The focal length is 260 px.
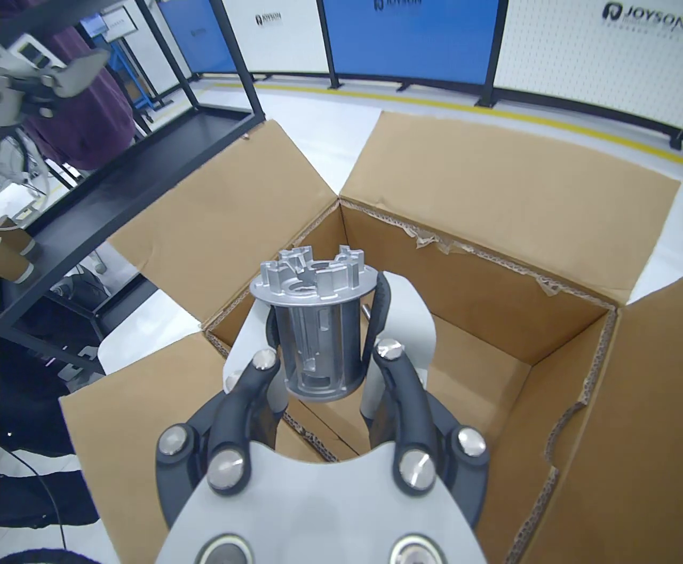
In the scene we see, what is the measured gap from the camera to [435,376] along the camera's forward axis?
13.15 inches

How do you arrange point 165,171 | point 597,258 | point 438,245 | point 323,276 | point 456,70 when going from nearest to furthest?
point 323,276 → point 597,258 → point 438,245 → point 165,171 → point 456,70

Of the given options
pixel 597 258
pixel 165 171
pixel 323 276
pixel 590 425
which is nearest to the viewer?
pixel 323 276

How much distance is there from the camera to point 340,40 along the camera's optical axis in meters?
2.021

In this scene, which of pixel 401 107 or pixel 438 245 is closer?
pixel 438 245

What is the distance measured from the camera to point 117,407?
19.1 centimetres

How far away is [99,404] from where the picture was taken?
192 mm

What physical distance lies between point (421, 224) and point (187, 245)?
0.801ft

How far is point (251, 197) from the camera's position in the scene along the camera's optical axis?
0.284 metres

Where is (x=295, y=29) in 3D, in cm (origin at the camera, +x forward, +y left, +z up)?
(215.6, 31.0, 232.3)

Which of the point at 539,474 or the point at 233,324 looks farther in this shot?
the point at 233,324

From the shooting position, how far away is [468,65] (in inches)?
65.53

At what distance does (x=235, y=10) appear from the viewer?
2.303m

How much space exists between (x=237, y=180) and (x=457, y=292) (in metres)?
0.290

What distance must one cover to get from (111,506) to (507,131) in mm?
435

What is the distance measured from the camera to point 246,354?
9.3cm

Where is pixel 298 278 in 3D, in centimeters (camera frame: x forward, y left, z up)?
(10.8, 1.4, 0.2)

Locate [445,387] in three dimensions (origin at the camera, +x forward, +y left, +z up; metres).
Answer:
(0.325, -0.146, -0.130)

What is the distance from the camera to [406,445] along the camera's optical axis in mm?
59

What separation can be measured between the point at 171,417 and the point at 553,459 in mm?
272

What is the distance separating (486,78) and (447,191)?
2165 mm

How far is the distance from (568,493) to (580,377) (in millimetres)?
87
